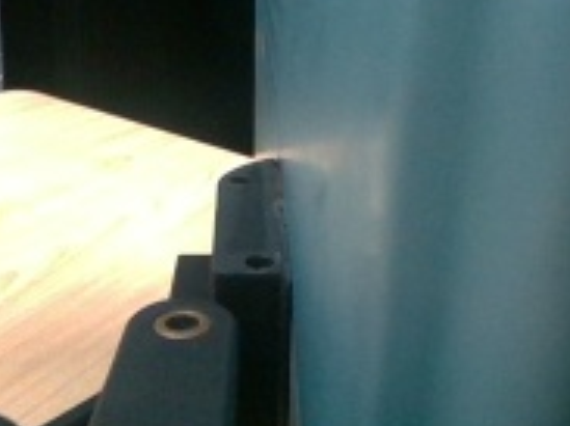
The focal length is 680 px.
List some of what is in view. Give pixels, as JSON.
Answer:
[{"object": "teal cover", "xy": [397, 209]}]

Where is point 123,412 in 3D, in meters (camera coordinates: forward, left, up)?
(0.066, 0.016, -0.020)

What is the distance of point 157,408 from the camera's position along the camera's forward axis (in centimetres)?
6.6

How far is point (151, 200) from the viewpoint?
431 millimetres

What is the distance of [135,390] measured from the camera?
0.069m

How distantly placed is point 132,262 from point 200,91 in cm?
91.5

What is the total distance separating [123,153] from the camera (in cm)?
49.7

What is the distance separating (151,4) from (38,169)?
0.898 metres

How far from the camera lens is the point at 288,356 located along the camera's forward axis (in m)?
0.095

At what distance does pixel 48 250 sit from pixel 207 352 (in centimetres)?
31.1

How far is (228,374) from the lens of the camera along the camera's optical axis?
0.240 ft

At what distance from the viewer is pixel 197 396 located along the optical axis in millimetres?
69

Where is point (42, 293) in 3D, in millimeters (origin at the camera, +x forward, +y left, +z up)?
(326, 120, -40)

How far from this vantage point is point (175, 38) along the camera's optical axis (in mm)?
1251

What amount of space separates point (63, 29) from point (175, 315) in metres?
1.396

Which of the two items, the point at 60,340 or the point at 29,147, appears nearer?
the point at 60,340
